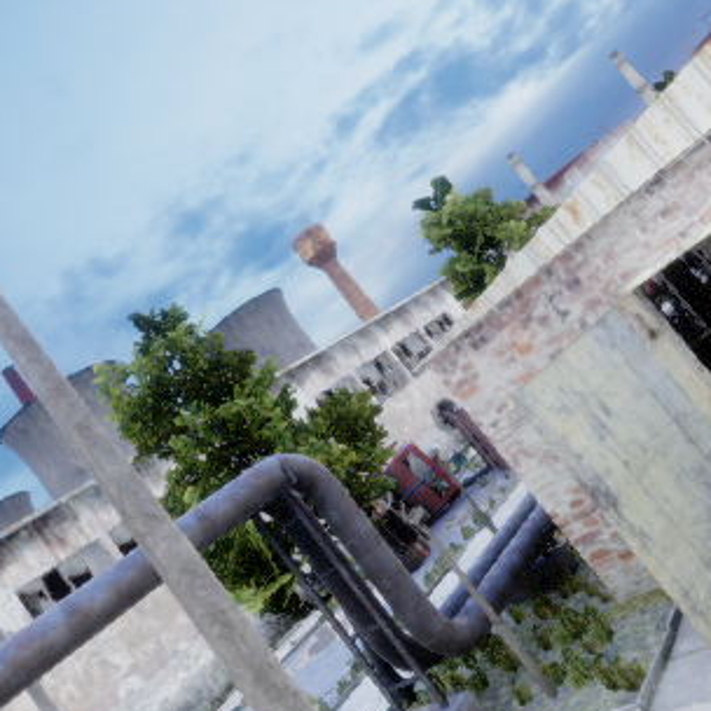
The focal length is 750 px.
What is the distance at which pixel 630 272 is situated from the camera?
1033 cm

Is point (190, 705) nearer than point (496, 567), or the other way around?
point (496, 567)

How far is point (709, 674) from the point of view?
891 centimetres

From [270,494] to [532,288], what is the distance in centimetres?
513

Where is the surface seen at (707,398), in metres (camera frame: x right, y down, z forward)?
(4.74, 0.58, 10.09)

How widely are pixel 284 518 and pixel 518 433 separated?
4258 millimetres

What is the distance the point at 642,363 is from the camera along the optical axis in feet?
32.6

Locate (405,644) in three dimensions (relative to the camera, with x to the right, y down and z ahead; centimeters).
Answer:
(86, 491, 1292)

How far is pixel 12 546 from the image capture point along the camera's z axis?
91.7ft

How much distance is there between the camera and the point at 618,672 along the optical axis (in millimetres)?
9680

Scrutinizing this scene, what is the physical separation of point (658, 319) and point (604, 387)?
1.69m

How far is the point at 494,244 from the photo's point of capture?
980 inches

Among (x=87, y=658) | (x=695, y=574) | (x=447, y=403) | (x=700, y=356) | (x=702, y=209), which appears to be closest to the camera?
(x=695, y=574)

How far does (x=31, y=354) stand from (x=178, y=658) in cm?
2551

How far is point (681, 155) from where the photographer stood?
372 inches

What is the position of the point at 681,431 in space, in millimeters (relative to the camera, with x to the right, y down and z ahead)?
(4225, 977, 9723)

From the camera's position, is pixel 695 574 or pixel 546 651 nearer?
pixel 695 574

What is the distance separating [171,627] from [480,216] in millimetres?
19772

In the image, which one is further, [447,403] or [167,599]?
[447,403]

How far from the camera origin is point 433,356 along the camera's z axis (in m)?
12.6

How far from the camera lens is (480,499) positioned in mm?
28971

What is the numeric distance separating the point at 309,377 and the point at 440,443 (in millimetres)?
9325

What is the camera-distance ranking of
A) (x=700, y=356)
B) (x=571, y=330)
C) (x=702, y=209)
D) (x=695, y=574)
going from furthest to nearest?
1. (x=700, y=356)
2. (x=571, y=330)
3. (x=702, y=209)
4. (x=695, y=574)
